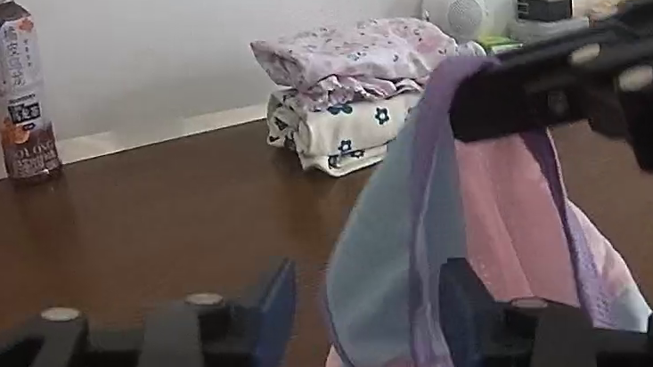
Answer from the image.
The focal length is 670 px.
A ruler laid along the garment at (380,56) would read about 0.183 m.
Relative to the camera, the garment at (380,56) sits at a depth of 0.615 m.
